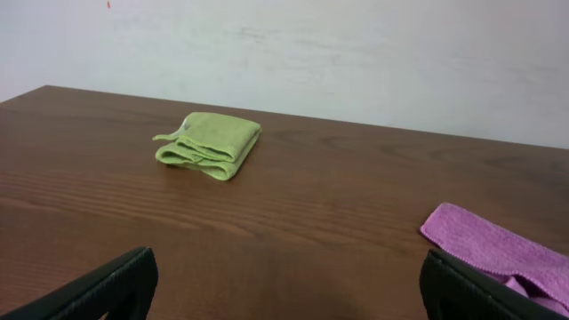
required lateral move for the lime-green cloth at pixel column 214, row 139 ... Left.
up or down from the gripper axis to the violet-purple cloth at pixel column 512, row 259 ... Down.
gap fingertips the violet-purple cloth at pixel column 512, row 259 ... 36cm.
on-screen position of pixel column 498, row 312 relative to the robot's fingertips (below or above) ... Below.
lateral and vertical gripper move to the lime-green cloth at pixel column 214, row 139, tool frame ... 11cm to the left, 9cm down.
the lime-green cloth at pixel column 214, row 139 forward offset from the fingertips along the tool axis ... 32cm.
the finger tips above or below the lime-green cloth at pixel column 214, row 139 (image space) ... Below.
